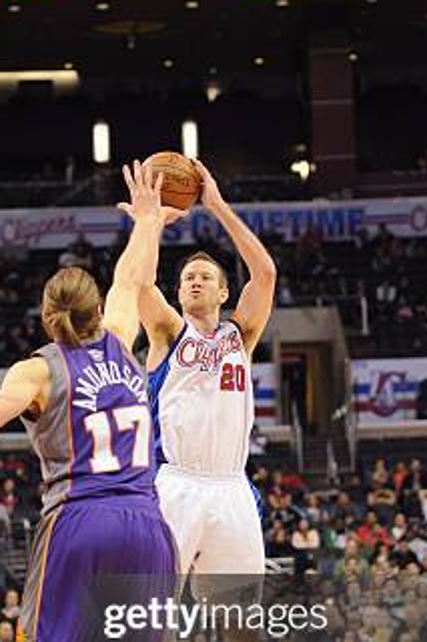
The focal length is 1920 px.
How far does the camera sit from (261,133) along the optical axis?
49.5 m

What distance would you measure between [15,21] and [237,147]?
27.6ft

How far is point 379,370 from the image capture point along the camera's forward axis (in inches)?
1349

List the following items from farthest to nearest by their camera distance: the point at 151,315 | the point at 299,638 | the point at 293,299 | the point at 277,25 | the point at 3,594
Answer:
the point at 277,25
the point at 293,299
the point at 3,594
the point at 299,638
the point at 151,315

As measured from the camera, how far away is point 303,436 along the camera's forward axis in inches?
1345

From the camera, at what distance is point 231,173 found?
4896cm

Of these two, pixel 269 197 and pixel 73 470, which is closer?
pixel 73 470

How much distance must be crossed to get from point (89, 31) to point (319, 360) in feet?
38.7

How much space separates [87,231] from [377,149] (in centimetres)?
1235

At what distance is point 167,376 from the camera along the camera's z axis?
26.7 feet

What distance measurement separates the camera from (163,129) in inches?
1937

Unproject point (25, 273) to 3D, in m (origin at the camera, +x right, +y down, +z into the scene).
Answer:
(-3.74, -0.94, 38.23)

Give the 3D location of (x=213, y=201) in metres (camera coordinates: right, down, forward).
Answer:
(0.00, -0.48, 7.86)

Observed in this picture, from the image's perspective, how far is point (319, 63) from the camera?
44.0m

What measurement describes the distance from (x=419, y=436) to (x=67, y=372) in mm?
27005

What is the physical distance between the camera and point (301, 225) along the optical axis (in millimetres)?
40156

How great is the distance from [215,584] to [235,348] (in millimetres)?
1062

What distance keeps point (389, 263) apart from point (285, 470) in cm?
887

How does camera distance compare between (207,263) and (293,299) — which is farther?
(293,299)

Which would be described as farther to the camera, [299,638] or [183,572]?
[299,638]

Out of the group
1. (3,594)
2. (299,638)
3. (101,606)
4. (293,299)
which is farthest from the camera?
(293,299)

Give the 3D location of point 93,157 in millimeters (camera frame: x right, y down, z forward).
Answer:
(-3084, -4181, 49512)

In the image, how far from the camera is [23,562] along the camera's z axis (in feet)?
85.7
